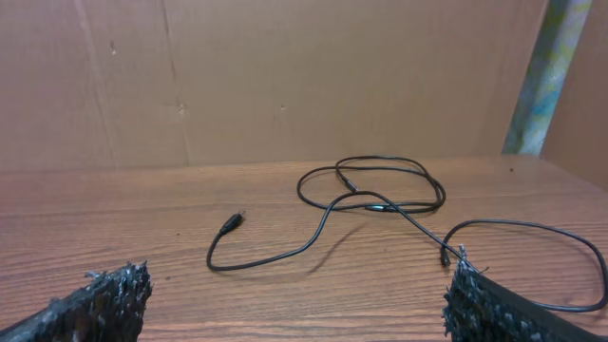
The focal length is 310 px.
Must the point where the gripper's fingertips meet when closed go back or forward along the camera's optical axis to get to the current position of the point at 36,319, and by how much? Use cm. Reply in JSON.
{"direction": "back", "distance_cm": 3.5}

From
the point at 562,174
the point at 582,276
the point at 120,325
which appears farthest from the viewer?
the point at 562,174

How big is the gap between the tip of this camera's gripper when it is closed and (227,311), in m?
0.248

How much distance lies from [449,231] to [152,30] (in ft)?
1.873

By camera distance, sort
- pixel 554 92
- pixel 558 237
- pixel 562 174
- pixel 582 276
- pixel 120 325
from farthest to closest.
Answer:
pixel 554 92
pixel 562 174
pixel 558 237
pixel 582 276
pixel 120 325

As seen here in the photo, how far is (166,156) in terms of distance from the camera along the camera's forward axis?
0.620 meters

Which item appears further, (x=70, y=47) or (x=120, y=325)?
(x=70, y=47)

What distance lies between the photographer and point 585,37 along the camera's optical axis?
56.2 centimetres

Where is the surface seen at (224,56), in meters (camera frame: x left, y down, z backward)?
(0.137, -0.203, -0.551)

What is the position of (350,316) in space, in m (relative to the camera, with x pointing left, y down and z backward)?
(-0.047, 0.143, -0.298)

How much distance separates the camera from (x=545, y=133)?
0.642 m

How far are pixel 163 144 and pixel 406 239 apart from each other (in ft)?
1.578

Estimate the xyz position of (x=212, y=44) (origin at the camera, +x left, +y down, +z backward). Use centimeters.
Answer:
(15.7, -22.1, -54.1)

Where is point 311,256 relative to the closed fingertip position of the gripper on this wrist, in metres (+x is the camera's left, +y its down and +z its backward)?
(-0.012, 0.072, -0.281)

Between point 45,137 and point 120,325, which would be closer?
point 120,325

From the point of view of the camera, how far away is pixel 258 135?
61.6 centimetres

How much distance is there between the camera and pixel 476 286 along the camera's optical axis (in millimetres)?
82

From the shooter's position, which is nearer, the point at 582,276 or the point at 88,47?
the point at 582,276

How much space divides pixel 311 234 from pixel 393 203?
133mm

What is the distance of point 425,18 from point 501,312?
58.7cm

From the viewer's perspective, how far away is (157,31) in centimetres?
52.8

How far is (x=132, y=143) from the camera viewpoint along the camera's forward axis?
23.84 inches

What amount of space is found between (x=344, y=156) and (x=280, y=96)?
0.180 meters

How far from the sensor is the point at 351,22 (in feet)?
1.772

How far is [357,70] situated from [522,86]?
350mm

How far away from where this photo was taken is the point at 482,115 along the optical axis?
627mm

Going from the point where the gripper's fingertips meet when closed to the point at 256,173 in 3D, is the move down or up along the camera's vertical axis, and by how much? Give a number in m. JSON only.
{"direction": "up", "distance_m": 0.028}
